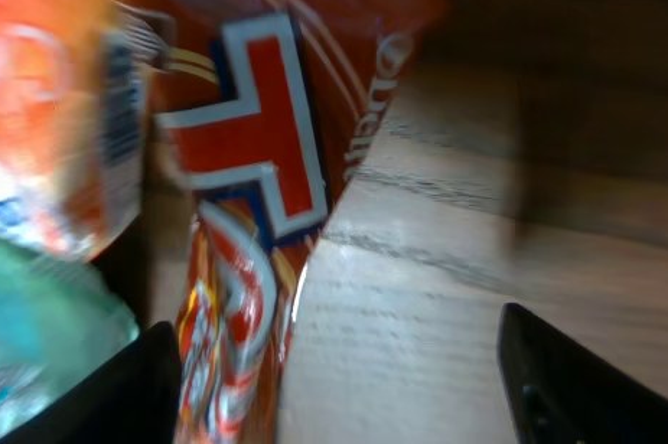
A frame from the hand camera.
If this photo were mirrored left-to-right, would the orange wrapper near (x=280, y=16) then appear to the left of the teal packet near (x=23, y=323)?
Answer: yes
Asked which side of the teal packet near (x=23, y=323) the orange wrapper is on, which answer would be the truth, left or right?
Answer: right
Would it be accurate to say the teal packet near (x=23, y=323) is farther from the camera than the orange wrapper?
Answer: yes
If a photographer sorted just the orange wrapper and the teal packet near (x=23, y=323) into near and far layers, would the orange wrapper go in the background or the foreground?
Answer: the foreground
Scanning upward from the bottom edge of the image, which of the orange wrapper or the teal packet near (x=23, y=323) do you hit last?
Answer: the orange wrapper
